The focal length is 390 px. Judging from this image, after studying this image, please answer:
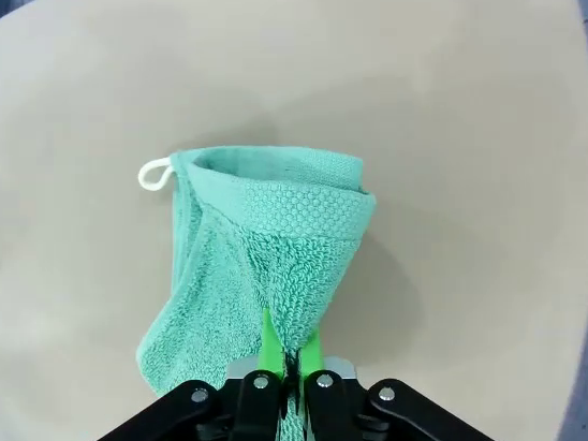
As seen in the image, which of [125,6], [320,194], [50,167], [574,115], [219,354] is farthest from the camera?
[50,167]

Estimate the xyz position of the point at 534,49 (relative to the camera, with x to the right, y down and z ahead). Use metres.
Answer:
(0.169, -0.120, 0.217)

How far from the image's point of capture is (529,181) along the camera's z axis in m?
0.23

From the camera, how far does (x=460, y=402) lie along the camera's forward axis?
9.84 inches

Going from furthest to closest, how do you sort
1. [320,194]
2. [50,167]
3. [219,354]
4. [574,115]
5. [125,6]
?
[50,167]
[125,6]
[574,115]
[219,354]
[320,194]

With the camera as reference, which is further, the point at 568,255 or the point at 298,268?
the point at 568,255

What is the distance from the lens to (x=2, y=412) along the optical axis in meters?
0.35

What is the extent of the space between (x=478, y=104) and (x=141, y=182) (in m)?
0.24

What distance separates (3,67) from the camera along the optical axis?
0.29 meters

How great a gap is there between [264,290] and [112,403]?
27.9cm

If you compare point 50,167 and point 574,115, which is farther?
point 50,167

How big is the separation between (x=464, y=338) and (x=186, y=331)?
0.618 feet

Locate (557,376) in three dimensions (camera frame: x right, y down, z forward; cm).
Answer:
(20.5, 11.7, 23.5)

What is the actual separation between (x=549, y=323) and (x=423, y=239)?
119mm

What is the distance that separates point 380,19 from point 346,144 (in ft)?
0.30

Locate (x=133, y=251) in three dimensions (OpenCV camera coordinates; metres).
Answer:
(-0.123, 0.023, 0.282)

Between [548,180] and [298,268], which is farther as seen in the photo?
[548,180]

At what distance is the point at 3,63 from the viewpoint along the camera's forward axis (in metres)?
0.29

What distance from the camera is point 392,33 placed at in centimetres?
23.4

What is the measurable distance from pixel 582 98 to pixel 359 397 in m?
0.26

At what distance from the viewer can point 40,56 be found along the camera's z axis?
283mm

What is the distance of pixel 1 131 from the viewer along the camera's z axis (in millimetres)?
298

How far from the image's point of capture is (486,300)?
0.789 feet
